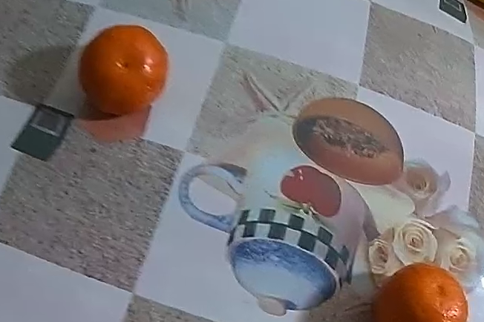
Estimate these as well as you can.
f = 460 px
**Of the two upright gridlines in a rule-of-thirds overlay, which one, right or left, is more distant from the smaller orange seen at column 125, row 60?**
Right

**For the shortest reach from an image edge to the smaller orange seen at column 125, row 60, should the arm enter from the left or right edge?**
Left

